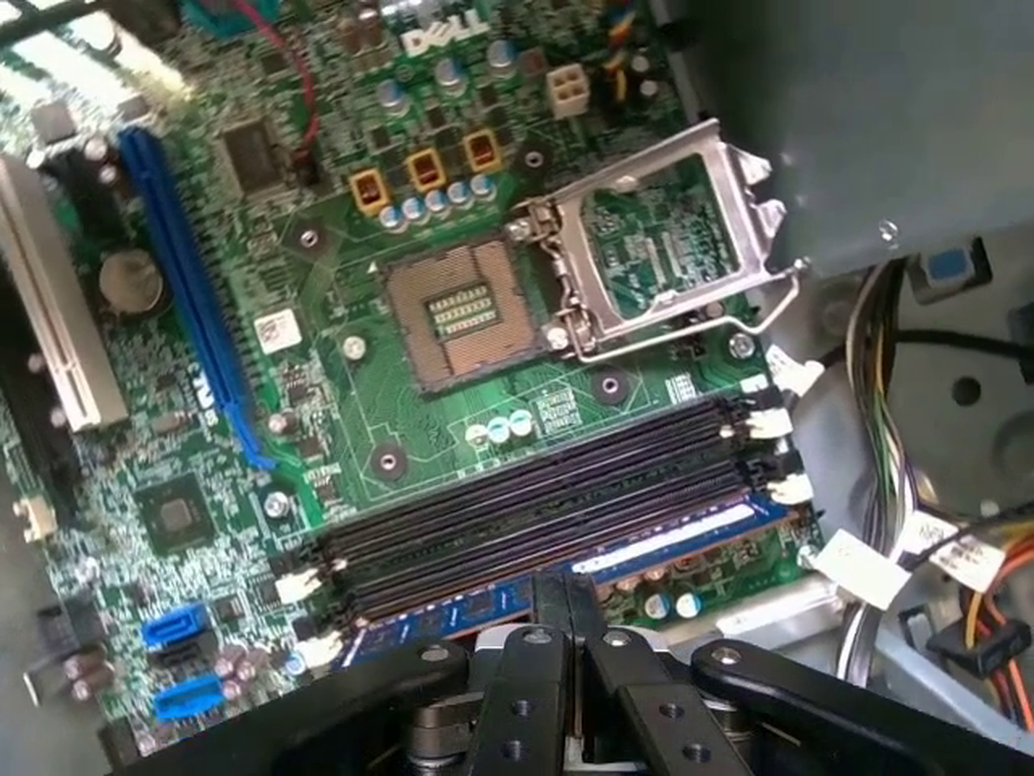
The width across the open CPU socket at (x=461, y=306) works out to 3.9cm.
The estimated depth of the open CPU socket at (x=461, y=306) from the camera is 20.2cm.
